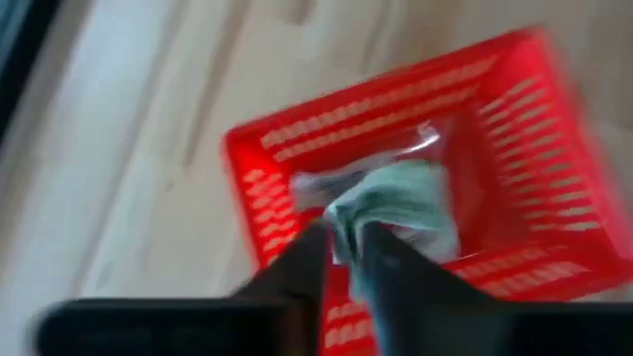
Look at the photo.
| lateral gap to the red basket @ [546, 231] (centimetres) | 11 right |
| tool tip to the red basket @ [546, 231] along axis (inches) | 2 |
